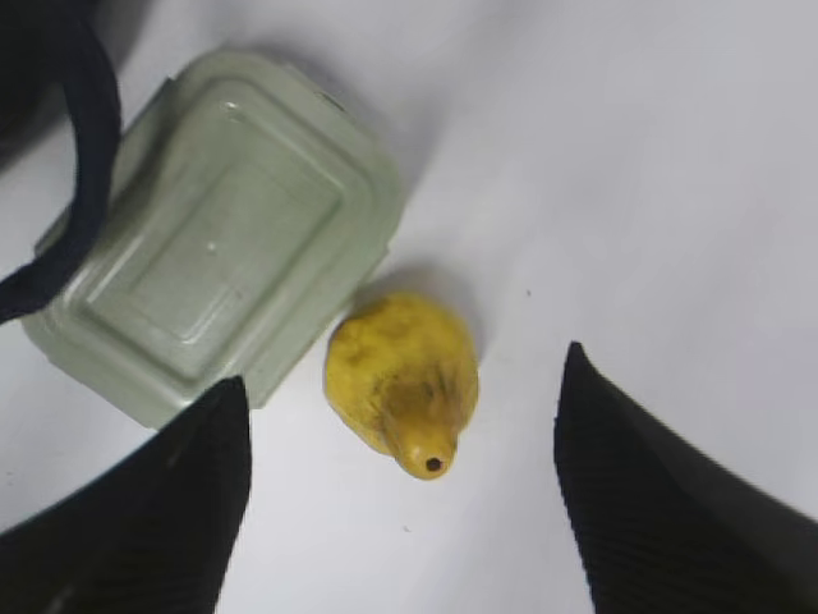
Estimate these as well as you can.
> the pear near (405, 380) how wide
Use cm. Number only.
6.7
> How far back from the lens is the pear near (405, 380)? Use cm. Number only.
24.5
